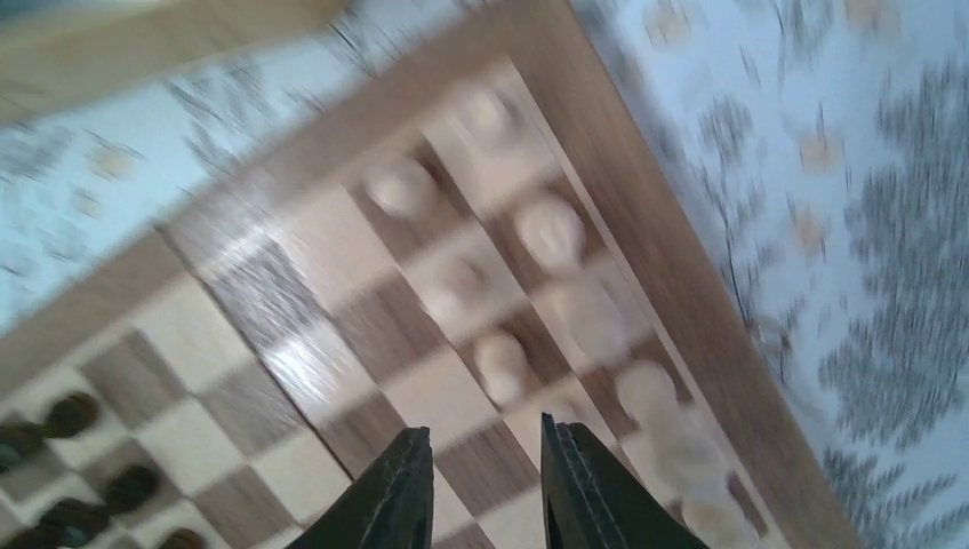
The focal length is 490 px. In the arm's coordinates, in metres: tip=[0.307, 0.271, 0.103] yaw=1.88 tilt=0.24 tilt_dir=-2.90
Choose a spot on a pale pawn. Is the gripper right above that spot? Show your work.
Pale pawn: pixel (499, 353)
Where the gripper would land: (495, 365)
Gap right in the picture ~ 0.002 m
Gap up in the picture ~ -0.001 m
Picture right, in the arm's axes = (cos(yaw), sin(yaw)) = (cos(1.88), sin(1.88)) = (-0.304, 0.953)
Picture up, in the arm's axes = (-sin(yaw), cos(yaw)) = (-0.953, -0.304)
Move = gap right * picture right + gap up * picture up = 0.002 * (-0.304, 0.953) + (-0.001) * (-0.953, -0.304) = (0.000, 0.002) m
Target = tip + move = (0.307, 0.271) + (0.000, 0.002) = (0.307, 0.273) m
Distance to move = sqrt(0.000**2 + 0.002**2) = 0.002 m
Lined up (within 0.02 m)? 0.002 < 0.02, so yes
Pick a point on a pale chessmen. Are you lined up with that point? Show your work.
Pale chessmen: pixel (401, 185)
Where the gripper would land: (495, 365)
Gap right in the picture ~ -0.028 m
Gap up in the picture ~ 0.051 m
Picture right, in the arm's axes = (cos(yaw), sin(yaw)) = (cos(1.88), sin(1.88)) = (-0.304, 0.953)
Picture up, in the arm's axes = (-sin(yaw), cos(yaw)) = (-0.953, -0.304)
Move = gap right * picture right + gap up * picture up = -0.028 * (-0.304, 0.953) + 0.051 * (-0.953, -0.304) = (-0.040, -0.042) m
Target = tip + move = (0.307, 0.271) + (-0.040, -0.042) = (0.267, 0.229) m
Distance to move = sqrt((-0.040)**2 + (-0.042)**2) = 0.058 m
Lined up (within 0.02 m)? 0.058 >= 0.02, so no
